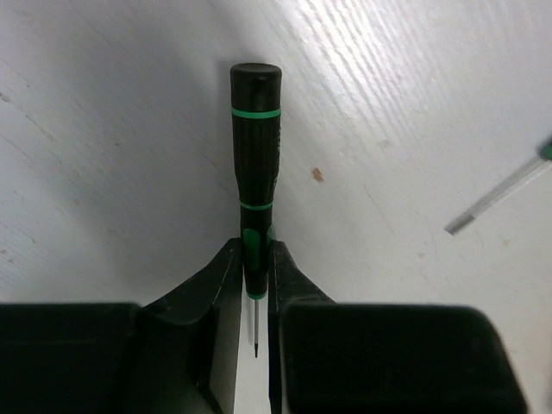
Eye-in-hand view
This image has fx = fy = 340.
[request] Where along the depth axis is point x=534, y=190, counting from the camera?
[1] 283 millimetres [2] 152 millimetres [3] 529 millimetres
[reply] [2]
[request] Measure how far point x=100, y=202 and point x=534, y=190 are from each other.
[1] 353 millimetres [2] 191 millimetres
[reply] [2]
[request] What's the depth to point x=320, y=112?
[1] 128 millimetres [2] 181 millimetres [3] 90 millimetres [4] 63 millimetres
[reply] [1]
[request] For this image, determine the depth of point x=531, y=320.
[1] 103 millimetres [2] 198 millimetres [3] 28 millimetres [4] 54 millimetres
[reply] [2]
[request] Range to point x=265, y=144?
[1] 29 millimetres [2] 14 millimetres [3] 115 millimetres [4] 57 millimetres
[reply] [3]
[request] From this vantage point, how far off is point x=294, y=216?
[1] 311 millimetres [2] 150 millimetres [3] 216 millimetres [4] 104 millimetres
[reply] [2]
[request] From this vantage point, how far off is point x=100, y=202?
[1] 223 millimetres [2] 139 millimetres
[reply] [2]
